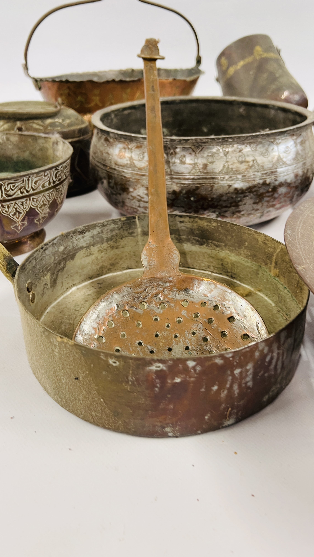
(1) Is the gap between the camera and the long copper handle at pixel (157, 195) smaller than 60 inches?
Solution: Yes
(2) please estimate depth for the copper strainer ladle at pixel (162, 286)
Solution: It's about 31.7 inches away.
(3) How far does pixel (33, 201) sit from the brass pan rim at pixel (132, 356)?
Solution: Around 13.2 inches.
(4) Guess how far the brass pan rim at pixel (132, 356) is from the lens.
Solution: Approximately 24.3 inches.
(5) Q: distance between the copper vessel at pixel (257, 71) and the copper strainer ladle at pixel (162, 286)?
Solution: 24.7 inches or so.
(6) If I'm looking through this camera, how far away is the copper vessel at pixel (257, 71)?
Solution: I'd say 50.7 inches.
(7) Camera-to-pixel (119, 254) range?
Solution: I'd estimate 35.6 inches.
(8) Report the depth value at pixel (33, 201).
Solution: Maybe 34.8 inches.
